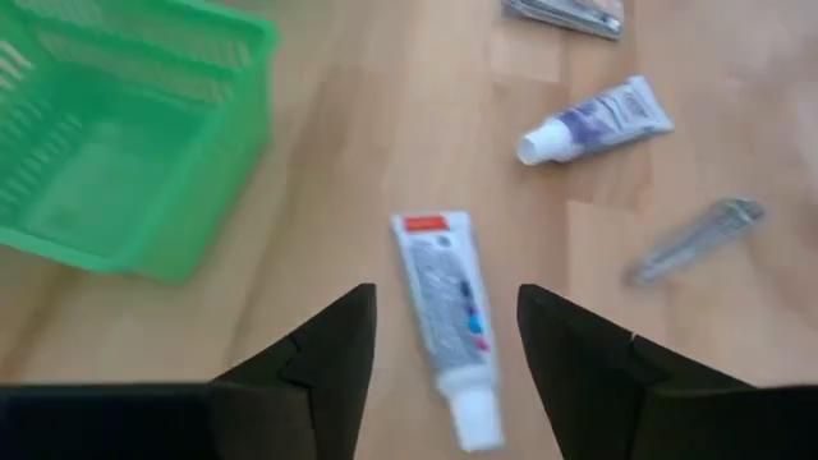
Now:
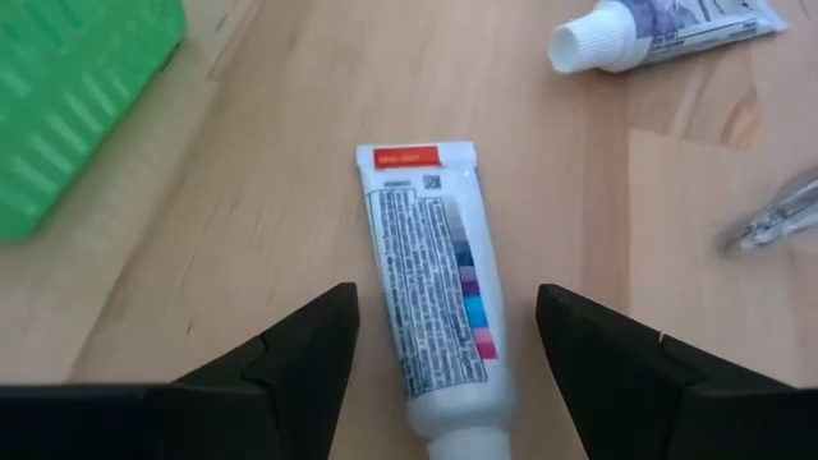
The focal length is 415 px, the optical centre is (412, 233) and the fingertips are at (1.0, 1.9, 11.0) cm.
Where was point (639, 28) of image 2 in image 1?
[574, 136]
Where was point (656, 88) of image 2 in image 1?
[586, 172]
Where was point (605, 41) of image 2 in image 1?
[554, 144]
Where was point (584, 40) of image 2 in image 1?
[540, 144]
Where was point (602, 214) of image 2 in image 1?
[552, 259]
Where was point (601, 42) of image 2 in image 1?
[549, 147]
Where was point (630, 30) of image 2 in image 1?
[569, 137]
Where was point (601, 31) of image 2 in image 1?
[551, 138]
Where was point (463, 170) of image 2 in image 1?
[462, 232]
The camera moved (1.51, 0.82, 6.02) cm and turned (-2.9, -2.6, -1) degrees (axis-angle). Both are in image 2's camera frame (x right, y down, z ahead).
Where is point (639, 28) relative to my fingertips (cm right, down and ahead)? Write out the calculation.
Match in image 1: (574, 136)
Lens distortion: small
Without the rotation = (574, 136) rotated by (2.9, 2.6, 1) degrees = (600, 115)
Disparity in y = 115 - 28 = 87 px
Pixels from centre = 115 - 233 = -118 px
Depth = (focal length * move down - pixels from centre * move ahead) / disparity = (415 * 0.82 - (-118) * 6.02) / 87 = (340.3 - (-710.36)) / 87 = 1050.66 / 87 = 12.1 cm
Right of the camera = (x - centre x) * depth / focal length = (639 - 412) * 12.1 / 415 = 6.6 cm
Down from the camera = (y - centre y) * depth / focal length = (28 - 233) * 12.1 / 415 = -6.0 cm
Offset = (right, down, depth) - fingertips = (6.6, -6.0, 12.1) - (1.0, 1.9, 11.0) = (5.6, -7.9, 1.1) cm
Would closing now pinch that exact spot? no
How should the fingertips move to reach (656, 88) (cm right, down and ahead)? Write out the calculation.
Match in image 1: (586, 172)
Lens distortion: small
Without the rotation = (586, 172) rotated by (2.9, 2.6, 1) degrees = (611, 152)
Disparity in y = 152 - 88 = 64 px
Pixels from centre = 152 - 233 = -81 px
Depth = (focal length * move down - pixels from centre * move ahead) / disparity = (415 * 0.82 - (-81) * 6.02) / 64 = (340.3 - (-487.62)) / 64 = 827.92 / 64 = 12.9 cm
Right of the camera = (x - centre x) * depth / focal length = (656 - 412) * 12.9 / 415 = 7.6 cm
Down from the camera = (y - centre y) * depth / focal length = (88 - 233) * 12.9 / 415 = -4.5 cm
Offset = (right, down, depth) - fingertips = (7.6, -4.5, 12.9) - (1.0, 1.9, 11.0) = (6.6, -6.4, 1.9) cm
Would closing now pinch that exact spot? no
